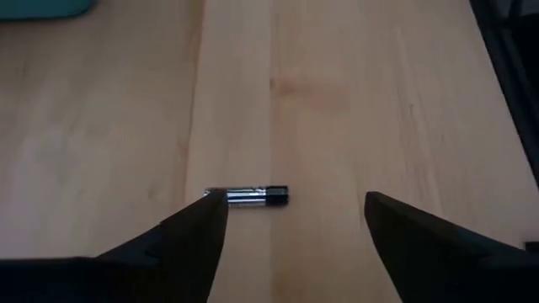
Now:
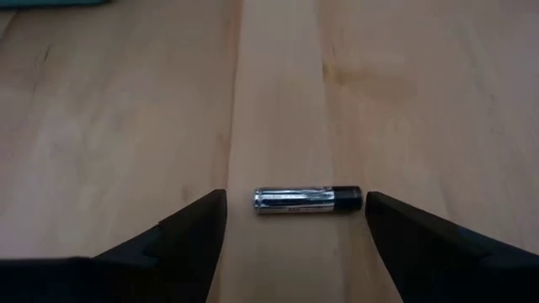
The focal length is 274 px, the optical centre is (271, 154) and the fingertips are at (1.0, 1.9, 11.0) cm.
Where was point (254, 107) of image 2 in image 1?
[210, 116]
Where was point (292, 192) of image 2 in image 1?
[234, 191]
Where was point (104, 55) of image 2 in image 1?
[80, 65]
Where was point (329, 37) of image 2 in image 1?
[278, 51]
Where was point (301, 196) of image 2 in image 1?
[241, 194]
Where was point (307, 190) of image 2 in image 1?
[245, 189]
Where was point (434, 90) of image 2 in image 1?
[363, 100]
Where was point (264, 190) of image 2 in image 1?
[212, 190]
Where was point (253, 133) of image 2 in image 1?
[207, 139]
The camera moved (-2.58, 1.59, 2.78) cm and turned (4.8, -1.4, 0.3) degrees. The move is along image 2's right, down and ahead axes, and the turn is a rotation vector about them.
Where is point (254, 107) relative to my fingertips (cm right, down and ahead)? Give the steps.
Match in image 1: (210, 116)
Lens distortion: small
With the camera's turn undone = (210, 116) rotated by (-4.8, 1.4, -0.3) degrees = (217, 140)
Shift in x = 217 - 254 = -37 px
Pixels from centre = 217 - 271 = -54 px
Depth = (focal length * move right - pixels from centre * move ahead) / shift = (274 * (-2.58) - (-54) * 2.78) / (-37) = (-706.92 - (-150.12)) / (-37) = -556.8 / (-37) = 15.0 cm
Right of the camera = (x - centre x) * depth / focal length = (254 - 271) * 15.0 / 274 = -0.9 cm
Down from the camera = (y - centre y) * depth / focal length = (107 - 154) * 15.0 / 274 = -2.6 cm
Offset = (right, down, depth) - fingertips = (-0.9, -2.6, 15.0) - (1.0, 1.9, 11.0) = (-1.9, -4.5, 4.0) cm
Between the fingers? no
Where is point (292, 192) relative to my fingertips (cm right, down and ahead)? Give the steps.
Match in image 1: (234, 191)
Lens distortion: small
With the camera's turn undone = (234, 191) rotated by (-4.8, 1.4, -0.3) degrees = (241, 215)
Shift in x = 241 - 292 = -51 px
Pixels from centre = 241 - 271 = -30 px
Depth = (focal length * move right - pixels from centre * move ahead) / shift = (274 * (-2.58) - (-30) * 2.78) / (-51) = (-706.92 - (-83.4)) / (-51) = -623.52 / (-51) = 12.2 cm
Right of the camera = (x - centre x) * depth / focal length = (292 - 271) * 12.2 / 274 = 0.9 cm
Down from the camera = (y - centre y) * depth / focal length = (192 - 154) * 12.2 / 274 = 1.7 cm
Offset = (right, down, depth) - fingertips = (0.9, 1.7, 12.2) - (1.0, 1.9, 11.0) = (-0.1, -0.2, 1.2) cm
Between the fingers? maybe
